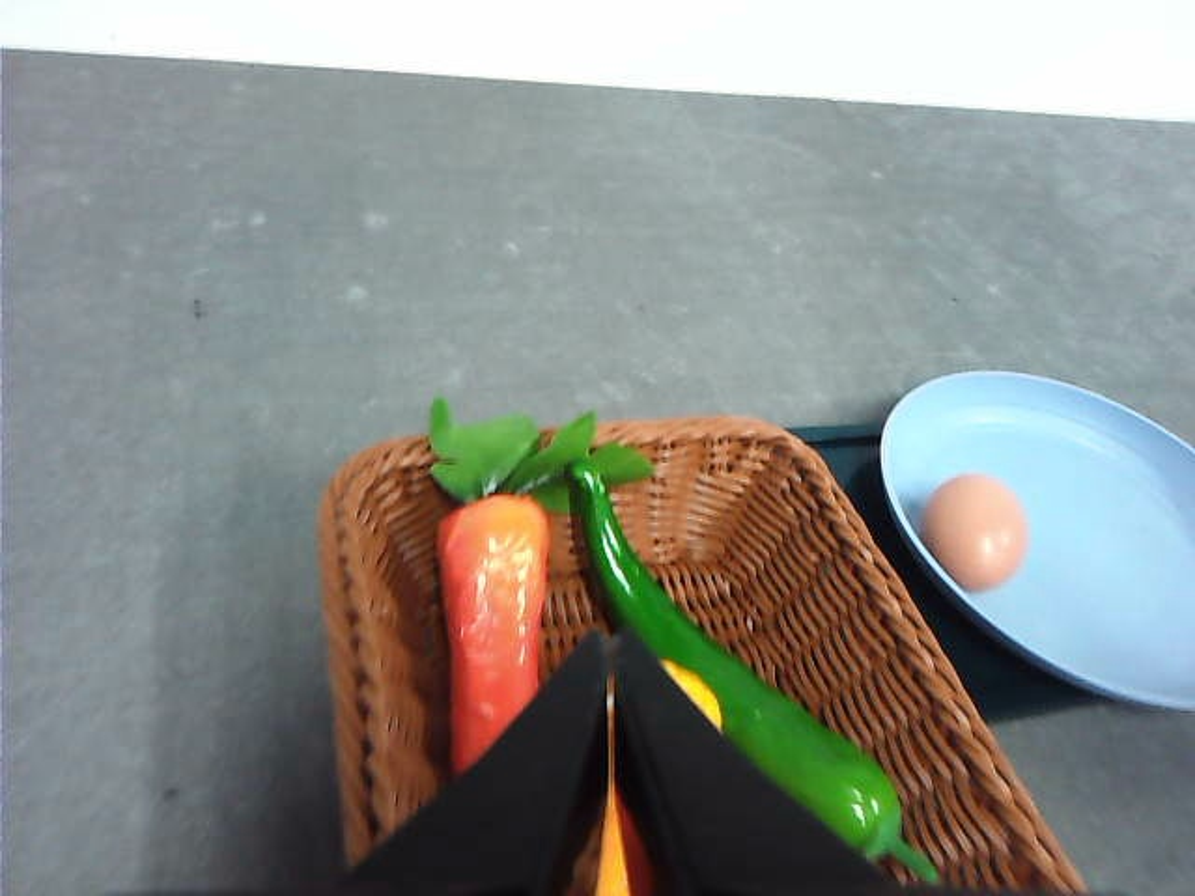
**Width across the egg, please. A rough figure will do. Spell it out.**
two inches

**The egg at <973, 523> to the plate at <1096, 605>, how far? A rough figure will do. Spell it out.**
three inches

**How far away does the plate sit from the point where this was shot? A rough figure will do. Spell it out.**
sixteen inches

